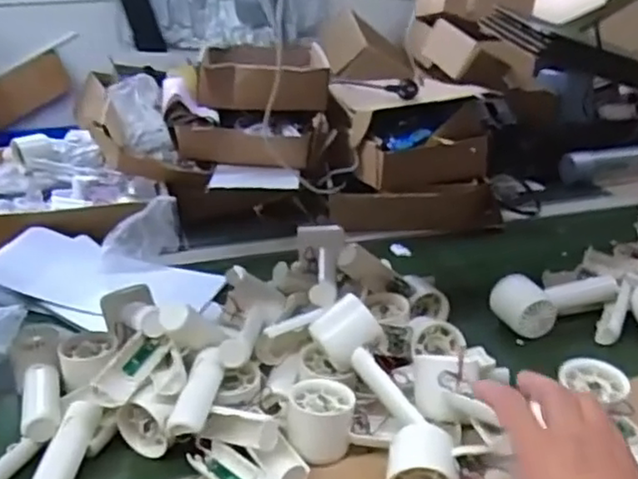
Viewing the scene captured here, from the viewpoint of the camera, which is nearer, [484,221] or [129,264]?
[129,264]

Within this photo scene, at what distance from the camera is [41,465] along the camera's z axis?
56.7 centimetres

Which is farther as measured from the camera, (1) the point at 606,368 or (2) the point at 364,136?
(2) the point at 364,136

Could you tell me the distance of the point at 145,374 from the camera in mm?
613

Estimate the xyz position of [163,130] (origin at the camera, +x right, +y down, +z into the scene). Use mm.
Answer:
(-249, -174, 1064)

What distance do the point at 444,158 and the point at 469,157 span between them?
4.4cm

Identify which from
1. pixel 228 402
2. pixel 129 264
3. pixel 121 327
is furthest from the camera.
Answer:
pixel 129 264

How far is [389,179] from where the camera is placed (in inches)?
39.52

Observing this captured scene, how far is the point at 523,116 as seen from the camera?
1.208m

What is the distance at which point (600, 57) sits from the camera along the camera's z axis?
3.871 ft

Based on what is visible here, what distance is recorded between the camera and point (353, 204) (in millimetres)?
997

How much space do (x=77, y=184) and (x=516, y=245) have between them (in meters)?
0.681

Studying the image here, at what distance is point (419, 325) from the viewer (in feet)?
2.250

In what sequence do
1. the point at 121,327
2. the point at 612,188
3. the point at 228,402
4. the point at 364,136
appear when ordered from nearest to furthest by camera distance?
the point at 228,402
the point at 121,327
the point at 364,136
the point at 612,188

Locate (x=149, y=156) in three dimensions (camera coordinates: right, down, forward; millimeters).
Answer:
(-258, -127, 1016)

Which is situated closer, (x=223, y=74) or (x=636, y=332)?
(x=636, y=332)

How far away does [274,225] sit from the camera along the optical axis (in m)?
1.044

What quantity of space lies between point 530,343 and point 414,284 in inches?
5.73

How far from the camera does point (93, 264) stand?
0.901 metres

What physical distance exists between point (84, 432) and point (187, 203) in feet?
1.729

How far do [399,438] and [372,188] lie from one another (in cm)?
53.3

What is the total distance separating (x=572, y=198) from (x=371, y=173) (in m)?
0.406

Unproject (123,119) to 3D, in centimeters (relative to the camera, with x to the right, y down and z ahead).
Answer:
(-32.4, -19.8, 110.0)
